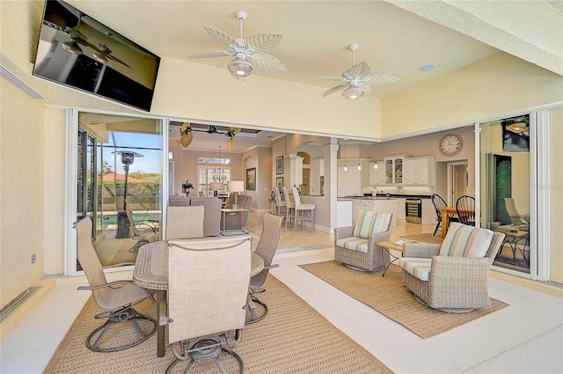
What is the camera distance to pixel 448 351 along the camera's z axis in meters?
2.10

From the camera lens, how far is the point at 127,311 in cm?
243

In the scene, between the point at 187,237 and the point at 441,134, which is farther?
the point at 441,134

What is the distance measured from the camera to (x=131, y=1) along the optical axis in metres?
2.63

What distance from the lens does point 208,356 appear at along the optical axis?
1.84 meters

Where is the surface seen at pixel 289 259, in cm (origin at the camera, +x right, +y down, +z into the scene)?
(15, 129, 477)

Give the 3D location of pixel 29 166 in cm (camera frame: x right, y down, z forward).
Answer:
(-292, -23, 309)

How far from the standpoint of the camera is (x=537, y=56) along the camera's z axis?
2.68 meters

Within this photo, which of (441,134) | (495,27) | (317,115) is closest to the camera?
(495,27)

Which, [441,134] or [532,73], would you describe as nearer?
[532,73]

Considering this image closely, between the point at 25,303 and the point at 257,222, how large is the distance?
6.49 m

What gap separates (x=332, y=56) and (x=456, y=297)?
3.33 meters

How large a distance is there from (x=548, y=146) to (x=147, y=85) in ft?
17.3

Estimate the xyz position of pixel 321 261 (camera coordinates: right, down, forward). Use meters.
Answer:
(0.68, 1.28, 4.57)

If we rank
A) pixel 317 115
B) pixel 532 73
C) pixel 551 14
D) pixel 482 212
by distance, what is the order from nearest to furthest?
pixel 551 14 → pixel 532 73 → pixel 482 212 → pixel 317 115

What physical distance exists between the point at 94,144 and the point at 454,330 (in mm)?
4810

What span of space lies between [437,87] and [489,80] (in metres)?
0.81

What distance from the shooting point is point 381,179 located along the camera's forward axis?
32.1ft

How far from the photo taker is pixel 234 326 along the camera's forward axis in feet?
5.74

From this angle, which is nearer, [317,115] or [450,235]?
[450,235]

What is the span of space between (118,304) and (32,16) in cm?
269

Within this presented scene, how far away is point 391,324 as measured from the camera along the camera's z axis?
2.51 meters

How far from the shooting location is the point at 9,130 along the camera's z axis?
264cm
